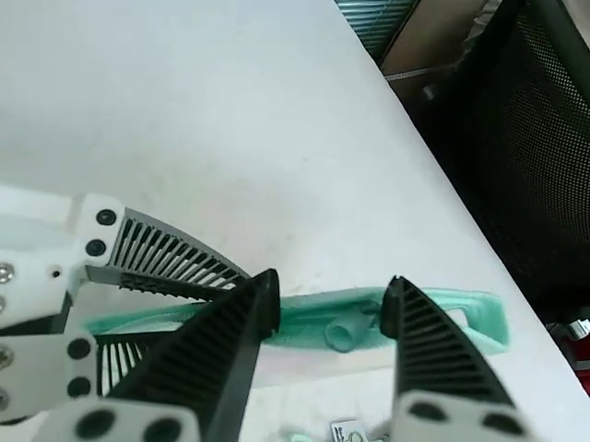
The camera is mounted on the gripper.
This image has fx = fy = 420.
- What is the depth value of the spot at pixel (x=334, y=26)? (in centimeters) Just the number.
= 50
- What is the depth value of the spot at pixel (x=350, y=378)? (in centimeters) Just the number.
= 35
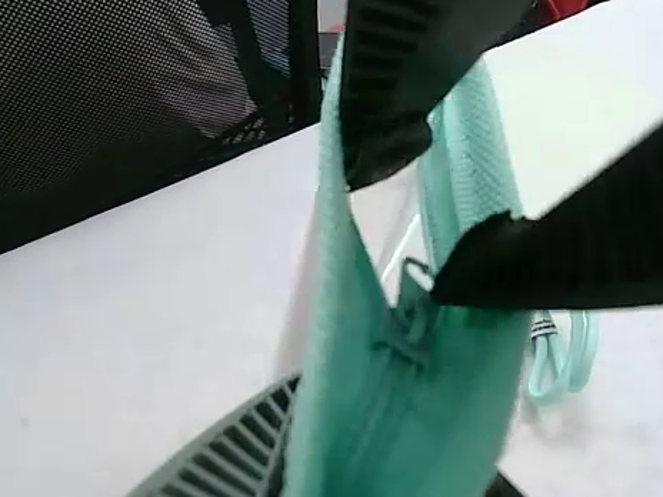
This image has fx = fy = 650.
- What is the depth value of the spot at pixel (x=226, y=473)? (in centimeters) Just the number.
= 9
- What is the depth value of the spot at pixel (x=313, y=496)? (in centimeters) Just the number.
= 10
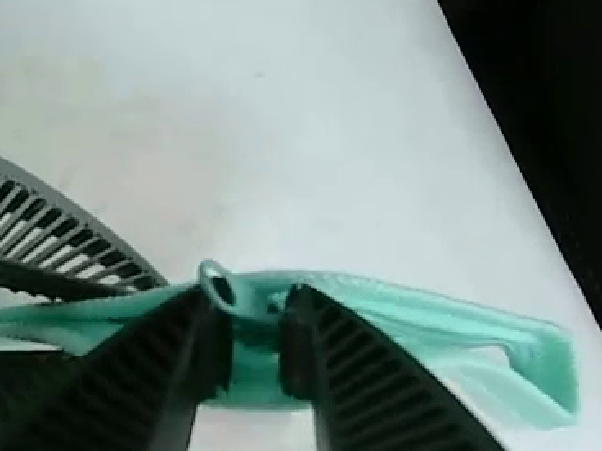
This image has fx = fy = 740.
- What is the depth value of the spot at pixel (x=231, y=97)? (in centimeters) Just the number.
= 40
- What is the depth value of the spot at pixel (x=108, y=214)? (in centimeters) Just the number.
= 34
